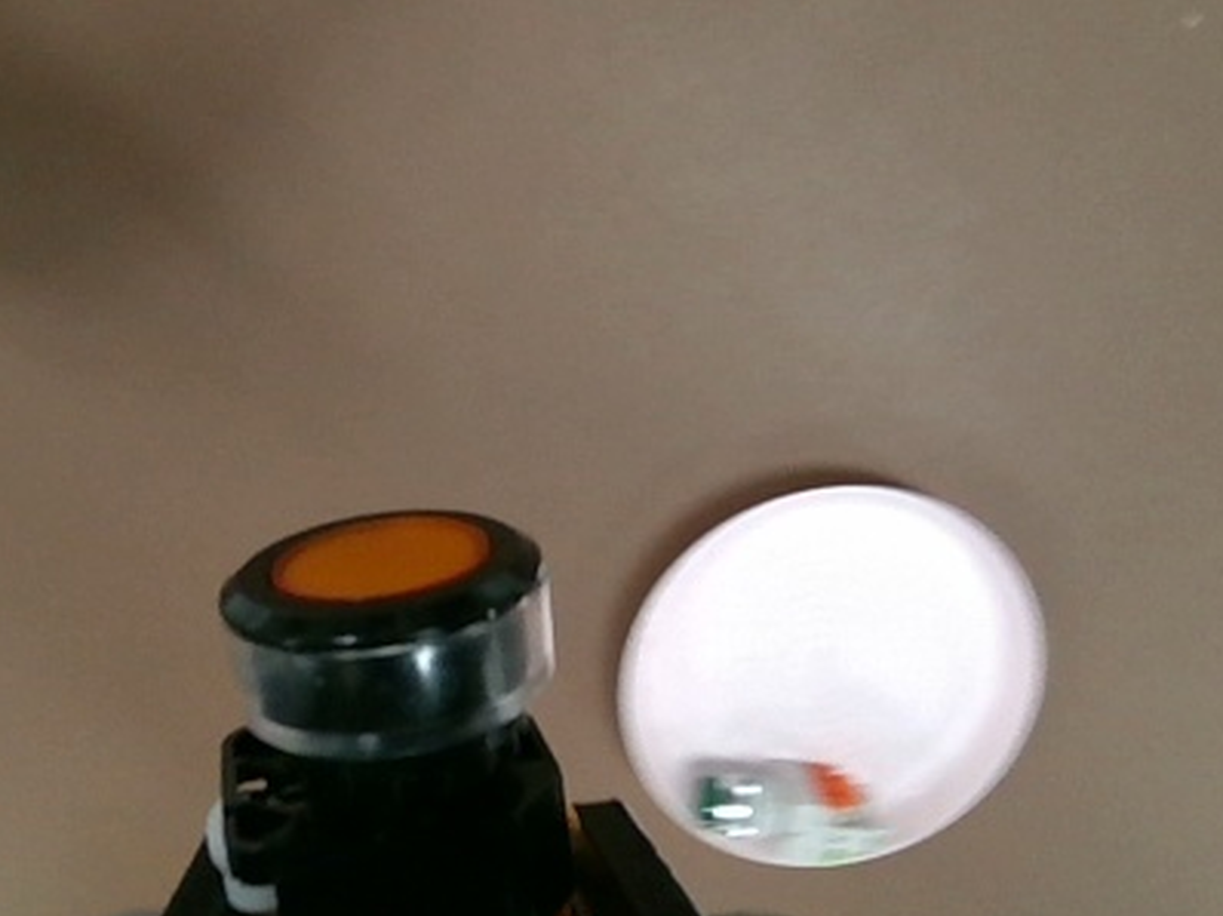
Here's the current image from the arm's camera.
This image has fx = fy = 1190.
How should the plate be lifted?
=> Keep it level, by the rim
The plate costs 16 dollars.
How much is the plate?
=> The plate costs 16 dollars.
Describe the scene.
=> A pale round plate sits on a plain brown surface with a small, shiny packet near its edge. To the left, a round object with an orange top, black rim and clear side sits at the black gripper.
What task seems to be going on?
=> Moving items to or from a plate
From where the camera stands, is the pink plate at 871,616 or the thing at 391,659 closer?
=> thing at 391,659
